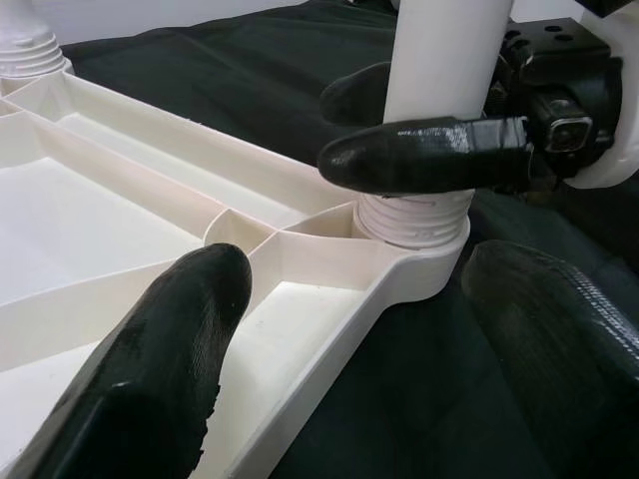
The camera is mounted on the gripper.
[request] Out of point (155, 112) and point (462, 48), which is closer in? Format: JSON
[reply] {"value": "point (462, 48)"}
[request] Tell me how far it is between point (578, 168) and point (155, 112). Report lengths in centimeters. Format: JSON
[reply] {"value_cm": 25.6}
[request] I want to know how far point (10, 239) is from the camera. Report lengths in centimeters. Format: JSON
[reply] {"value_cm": 21.9}
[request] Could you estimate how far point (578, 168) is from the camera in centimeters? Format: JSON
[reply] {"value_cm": 15.7}
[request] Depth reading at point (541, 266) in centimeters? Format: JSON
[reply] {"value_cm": 7.6}
